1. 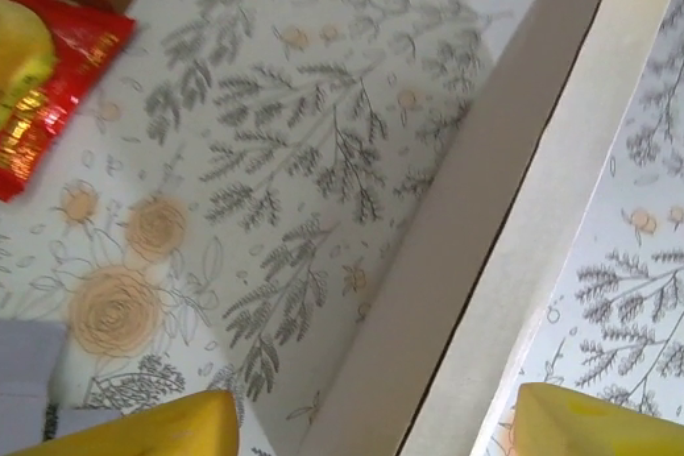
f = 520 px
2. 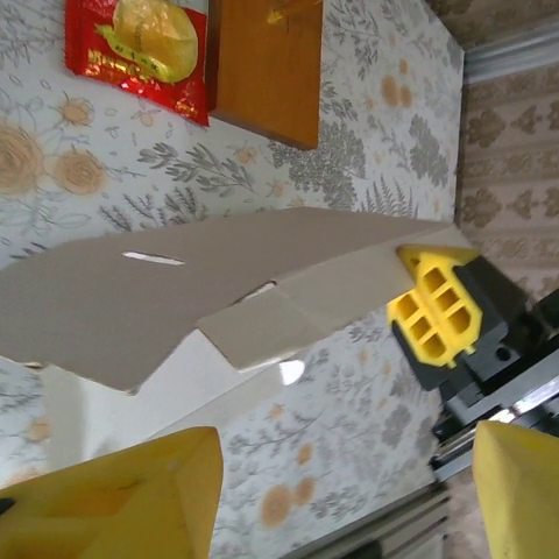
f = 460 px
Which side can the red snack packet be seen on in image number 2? left
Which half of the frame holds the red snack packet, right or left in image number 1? left
